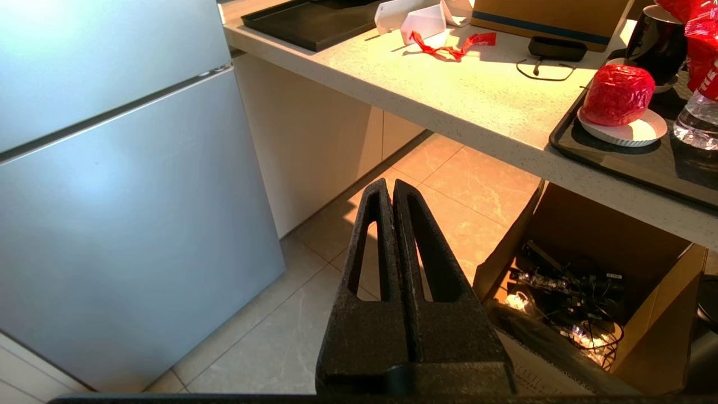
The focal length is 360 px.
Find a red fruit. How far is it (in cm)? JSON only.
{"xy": [621, 88], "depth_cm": 44.9}
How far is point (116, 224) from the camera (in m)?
0.742
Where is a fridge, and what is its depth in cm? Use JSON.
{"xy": [141, 253], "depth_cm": 81.6}
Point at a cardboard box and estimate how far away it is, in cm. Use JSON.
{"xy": [584, 21], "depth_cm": 65.8}
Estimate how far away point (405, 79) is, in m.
0.615
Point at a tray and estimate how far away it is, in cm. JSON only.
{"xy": [312, 23], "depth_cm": 79.0}
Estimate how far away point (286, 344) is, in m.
1.130
